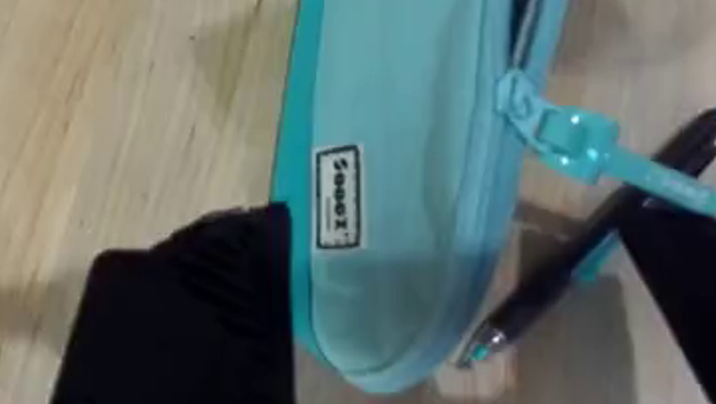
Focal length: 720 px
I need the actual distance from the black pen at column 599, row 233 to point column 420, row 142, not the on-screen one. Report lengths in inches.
Roughly 4.3 inches.
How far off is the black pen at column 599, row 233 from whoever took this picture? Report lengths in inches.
That's 11.1 inches.
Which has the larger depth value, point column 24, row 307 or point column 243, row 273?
The more distant is point column 24, row 307.
